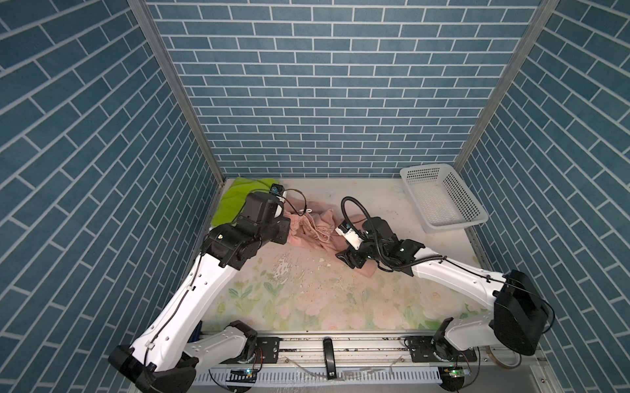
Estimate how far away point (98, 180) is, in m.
0.599
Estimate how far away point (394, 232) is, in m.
1.052
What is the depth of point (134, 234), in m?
0.708
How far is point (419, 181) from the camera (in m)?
1.205
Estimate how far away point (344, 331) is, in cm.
80.3
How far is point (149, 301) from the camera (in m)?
0.770
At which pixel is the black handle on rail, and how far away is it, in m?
(328, 347), 0.718 m
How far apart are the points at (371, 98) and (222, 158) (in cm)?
76.2
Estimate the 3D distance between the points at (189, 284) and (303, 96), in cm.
78.2
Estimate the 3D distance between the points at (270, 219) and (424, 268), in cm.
36.5
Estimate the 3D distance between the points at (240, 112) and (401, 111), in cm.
67.0
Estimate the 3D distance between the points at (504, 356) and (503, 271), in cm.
30.3
